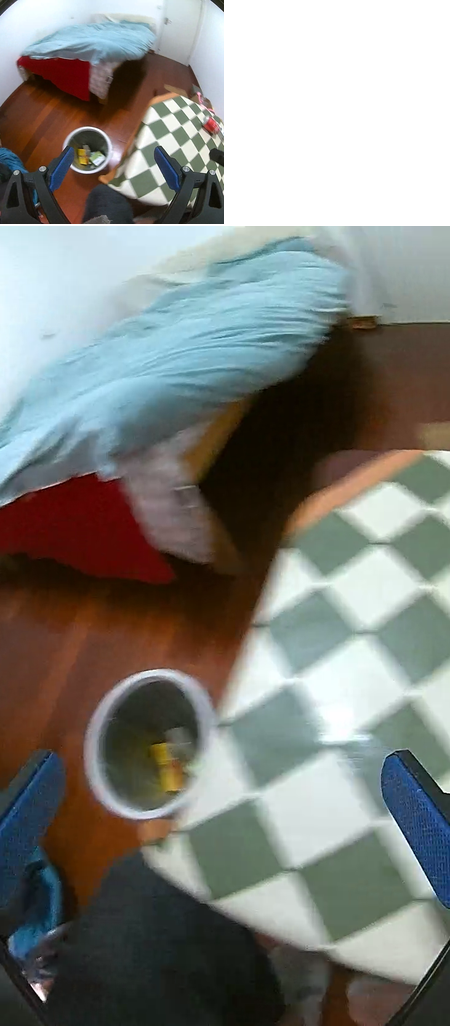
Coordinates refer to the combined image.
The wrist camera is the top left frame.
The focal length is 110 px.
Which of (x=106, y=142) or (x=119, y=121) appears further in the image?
(x=119, y=121)

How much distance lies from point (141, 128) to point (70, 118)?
0.700 m

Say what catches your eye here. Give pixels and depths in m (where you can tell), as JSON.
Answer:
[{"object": "crushed red can", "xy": [211, 124]}, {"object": "green-and-white checkered table", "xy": [173, 131], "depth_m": 0.378}, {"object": "bed", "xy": [88, 45], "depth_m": 0.556}, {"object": "dark chair seat", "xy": [105, 203], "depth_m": 0.210}, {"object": "white round trash bin", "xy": [88, 132], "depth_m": 0.569}, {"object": "green-and-white carton", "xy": [97, 157], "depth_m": 0.607}]

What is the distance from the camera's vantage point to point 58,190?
52.5 centimetres

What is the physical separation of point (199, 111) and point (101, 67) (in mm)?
676

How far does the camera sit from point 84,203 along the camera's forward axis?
1.622 ft

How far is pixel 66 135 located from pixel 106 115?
1.296 feet

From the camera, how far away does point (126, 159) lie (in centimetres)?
38.4

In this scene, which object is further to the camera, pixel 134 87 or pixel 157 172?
pixel 134 87

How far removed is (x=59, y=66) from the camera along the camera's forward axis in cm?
80.1

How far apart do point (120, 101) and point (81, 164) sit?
708 millimetres

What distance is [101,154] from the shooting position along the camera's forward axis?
24.66 inches

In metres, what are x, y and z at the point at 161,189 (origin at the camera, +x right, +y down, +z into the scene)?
(0.157, 0.243, 0.242)

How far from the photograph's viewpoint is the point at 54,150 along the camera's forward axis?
2.362 feet

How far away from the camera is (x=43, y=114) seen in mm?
930

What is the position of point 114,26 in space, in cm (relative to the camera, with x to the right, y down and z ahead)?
(2.9, -168.1, 158.6)

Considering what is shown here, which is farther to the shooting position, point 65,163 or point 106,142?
point 106,142

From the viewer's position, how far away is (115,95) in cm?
110.9
